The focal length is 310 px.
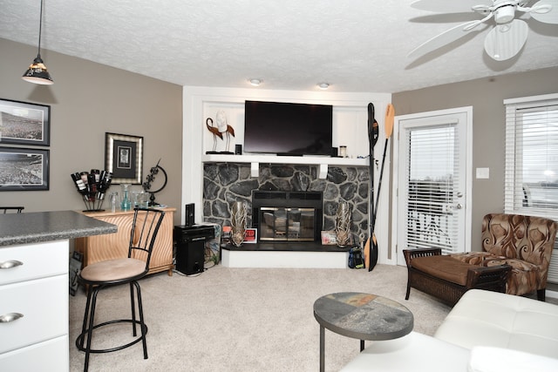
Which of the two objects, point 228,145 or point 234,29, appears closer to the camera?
point 234,29

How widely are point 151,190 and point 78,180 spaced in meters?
0.88

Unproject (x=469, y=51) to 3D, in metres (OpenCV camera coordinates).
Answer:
(1.83, -1.29, 2.96)

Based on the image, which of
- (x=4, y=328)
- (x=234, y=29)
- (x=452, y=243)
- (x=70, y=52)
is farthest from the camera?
(x=452, y=243)

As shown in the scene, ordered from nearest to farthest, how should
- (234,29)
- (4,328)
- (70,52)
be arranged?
(4,328) < (234,29) < (70,52)

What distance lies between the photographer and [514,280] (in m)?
2.66

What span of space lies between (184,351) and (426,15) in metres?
2.95

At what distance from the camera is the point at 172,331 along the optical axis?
229cm

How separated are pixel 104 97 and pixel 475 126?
14.2 ft

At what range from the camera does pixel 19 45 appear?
292 cm

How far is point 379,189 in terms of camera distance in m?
4.25

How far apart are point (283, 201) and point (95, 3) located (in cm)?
303

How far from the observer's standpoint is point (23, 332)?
1.34 m

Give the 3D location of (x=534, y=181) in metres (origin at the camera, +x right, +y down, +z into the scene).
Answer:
(2.78, -0.05, 3.35)

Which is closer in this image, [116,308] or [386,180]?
[116,308]

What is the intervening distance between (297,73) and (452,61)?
164 centimetres

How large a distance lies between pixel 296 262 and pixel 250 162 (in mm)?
1460

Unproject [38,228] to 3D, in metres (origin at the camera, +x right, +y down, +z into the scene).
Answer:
(-1.12, 0.20, 1.45)

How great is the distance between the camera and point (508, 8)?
157 centimetres

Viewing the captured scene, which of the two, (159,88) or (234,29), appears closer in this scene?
(234,29)

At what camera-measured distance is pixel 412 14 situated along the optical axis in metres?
2.32

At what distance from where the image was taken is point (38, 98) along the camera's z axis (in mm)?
3039

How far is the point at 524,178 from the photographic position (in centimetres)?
341
